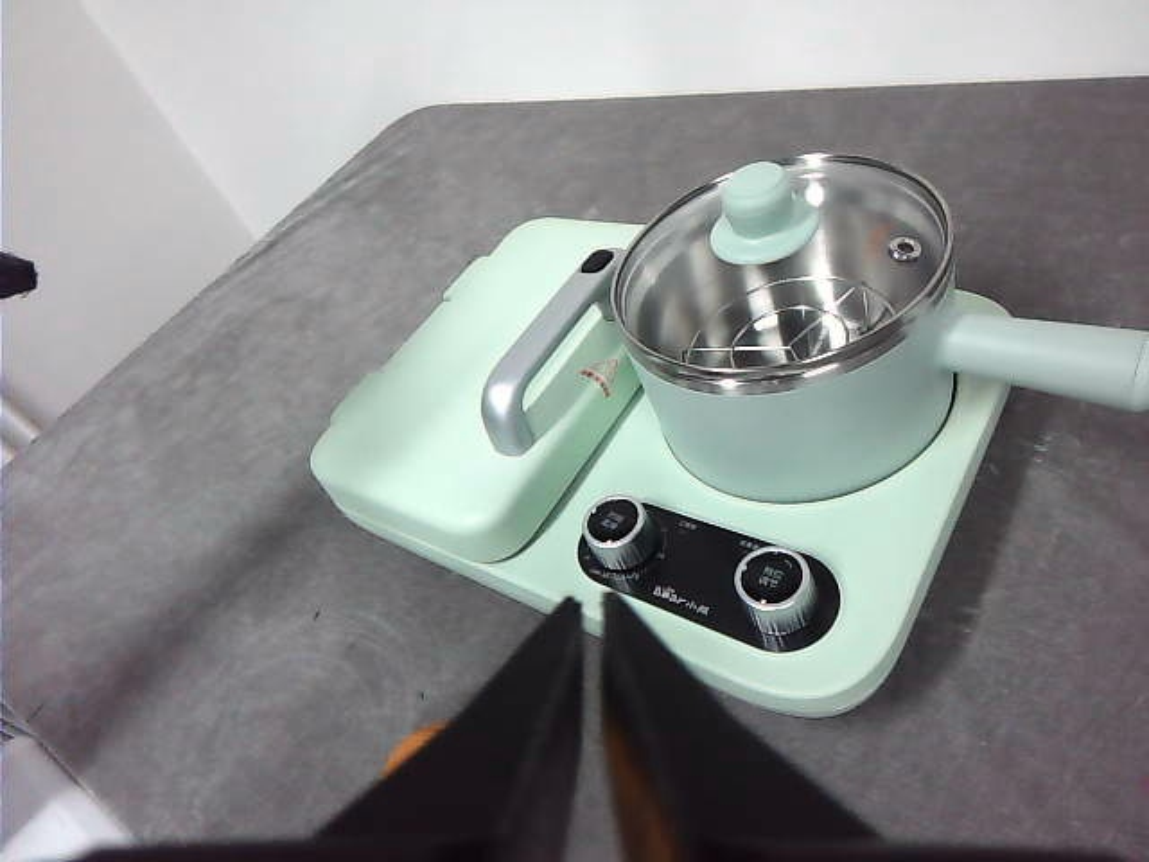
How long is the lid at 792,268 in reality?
Roughly 15.3 centimeters
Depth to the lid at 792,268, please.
Roughly 36.6 centimeters
